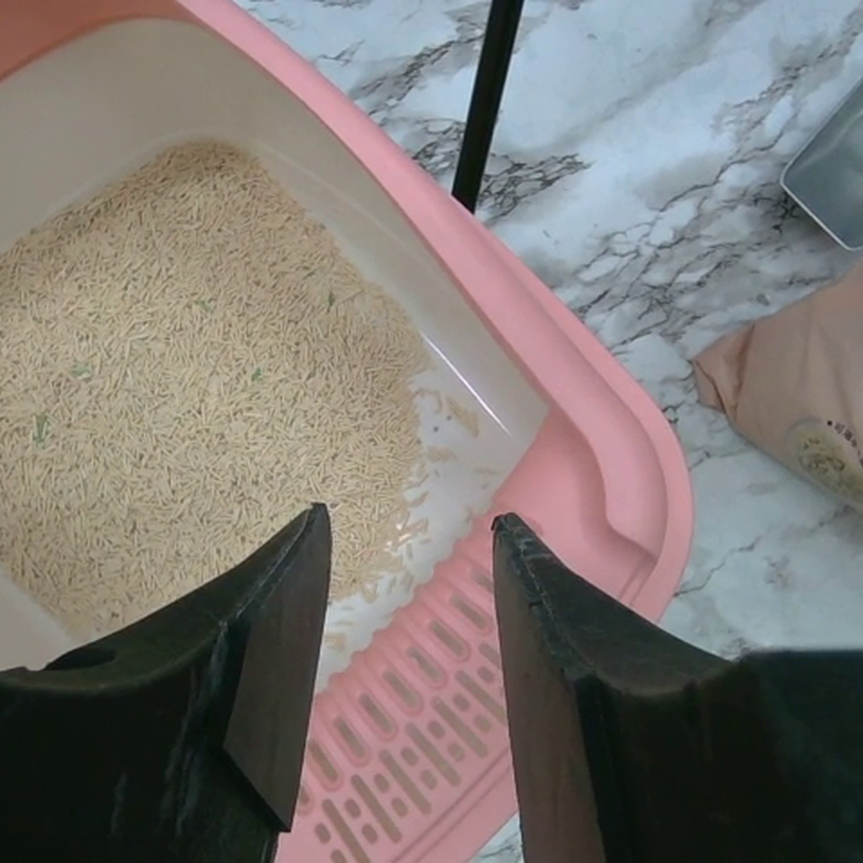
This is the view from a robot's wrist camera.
- Suppose I flip the picture like a mirror. Where does the slotted grate at (418, 720) land relative to the litter at (166, 380): left or right?
Options: left | right
- left
- A tray lid slides in from the camera's right side. Which is hidden last: the slotted grate at (418, 720) or the litter at (166, 380)?
Options: the slotted grate | the litter
- the litter
